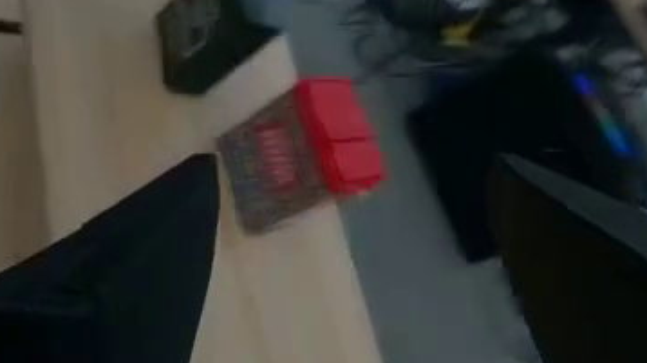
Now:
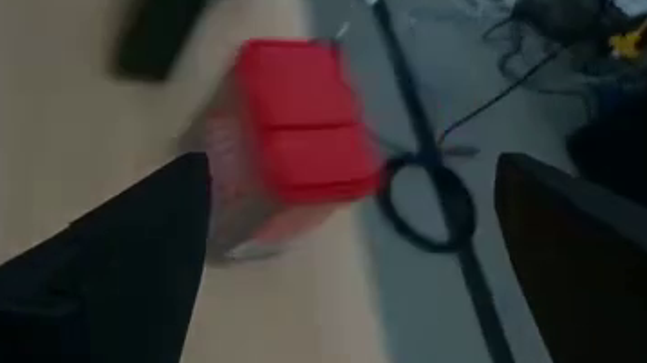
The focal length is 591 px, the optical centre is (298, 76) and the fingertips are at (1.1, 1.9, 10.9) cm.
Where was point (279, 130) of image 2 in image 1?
[332, 142]
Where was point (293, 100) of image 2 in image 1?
[338, 121]
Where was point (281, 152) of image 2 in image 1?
[335, 158]
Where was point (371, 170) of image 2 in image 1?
[381, 168]
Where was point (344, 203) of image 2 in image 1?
[363, 191]
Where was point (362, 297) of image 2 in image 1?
[343, 253]
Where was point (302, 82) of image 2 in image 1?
[339, 107]
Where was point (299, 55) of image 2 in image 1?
[335, 88]
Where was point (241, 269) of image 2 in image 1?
[269, 238]
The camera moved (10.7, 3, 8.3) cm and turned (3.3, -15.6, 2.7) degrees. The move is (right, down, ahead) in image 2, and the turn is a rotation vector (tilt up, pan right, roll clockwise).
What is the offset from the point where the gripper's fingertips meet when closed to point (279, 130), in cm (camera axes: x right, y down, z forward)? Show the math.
In image 1: (332, 142)
Lens distortion: small
With the camera's turn undone = (332, 142) rotated by (-3.3, 15.6, -2.7) degrees = (505, 176)
Shift in x = 505 − 279 = 226 px
Pixels from centre = 505 − 298 = 207 px
Depth = (focal length × move right − pixels from centre × move ahead) ÷ shift = (591 × 10.7 − 207 × 8.3) ÷ 226 = (6323.7 − 1718.1) ÷ 226 = 4605.6 ÷ 226 = 20.4 cm
Right of the camera = (x − centre x) × depth ÷ focal length = (279 − 298) × 20.4 ÷ 591 = -0.7 cm
Down from the camera = (y − centre y) × depth ÷ focal length = (130 − 76) × 20.4 ÷ 591 = 1.9 cm
Offset = (right, down, depth) − fingertips = (-0.7, 1.9, 20.4) − (1.1, 1.9, 10.9) = (-1.8, 0.0, 9.5) cm
Between the fingers? no
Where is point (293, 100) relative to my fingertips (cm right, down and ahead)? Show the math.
In image 1: (338, 121)
Lens distortion: small
With the camera's turn undone = (338, 121) rotated by (-3.3, 15.6, -2.7) degrees = (511, 153)
Shift in x = 511 − 293 = 218 px
Pixels from centre = 511 − 298 = 213 px
Depth = (focal length × move right − pixels from centre × move ahead) ÷ shift = (591 × 10.7 − 213 × 8.3) ÷ 218 = (6323.7 − 1767.9) ÷ 218 = 4555.8 ÷ 218 = 20.9 cm
Right of the camera = (x − centre x) × depth ÷ focal length = (293 − 298) × 20.9 ÷ 591 = -0.2 cm
Down from the camera = (y − centre y) × depth ÷ focal length = (100 − 76) × 20.9 ÷ 591 = 0.8 cm
Offset = (right, down, depth) − fingertips = (-0.2, 0.8, 20.9) − (1.1, 1.9, 10.9) = (-1.3, -1.1, 10.0) cm
Between the fingers? no
